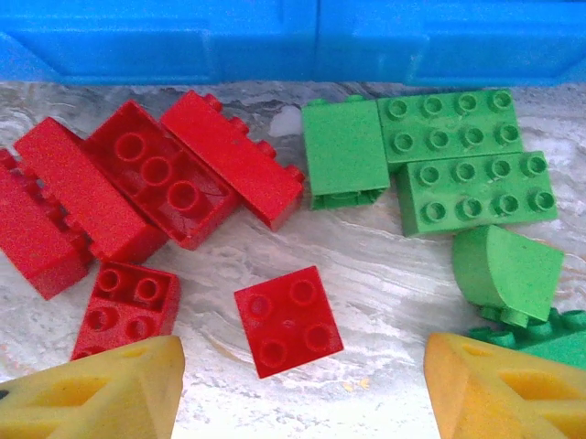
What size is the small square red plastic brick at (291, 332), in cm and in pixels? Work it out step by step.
Real span ≈ 3.1 cm
Edge pixels: (273, 279), (302, 364)
Span in pixels = √((302 − 273)² + (364 − 279)²) = 90 px
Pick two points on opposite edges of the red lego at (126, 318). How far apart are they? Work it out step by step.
Real span ≈ 3.5 cm
Edge pixels: (87, 307), (171, 331)
Span in pixels = √((171 − 87)² + (331 − 307)²) = 87 px
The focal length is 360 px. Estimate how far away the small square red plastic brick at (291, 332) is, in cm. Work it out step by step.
Distance from the camera = focal length × real span / span in pixels = 360 × 3.1 / 90 = 12.4 cm
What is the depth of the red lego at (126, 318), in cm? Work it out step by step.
Distance from the camera = focal length × real span / span in pixels = 360 × 3.5 / 87 = 14.5 cm
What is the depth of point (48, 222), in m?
0.14
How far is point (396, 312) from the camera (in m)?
0.17
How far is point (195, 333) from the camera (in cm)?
16.1
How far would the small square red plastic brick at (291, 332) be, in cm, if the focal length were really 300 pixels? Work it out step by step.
Distance from the camera = focal length × real span / span in pixels = 300 × 3.1 / 90 = 10.3 cm
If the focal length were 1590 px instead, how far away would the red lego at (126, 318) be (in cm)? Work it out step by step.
Distance from the camera = focal length × real span / span in pixels = 1590 × 3.5 / 87 = 64.0 cm
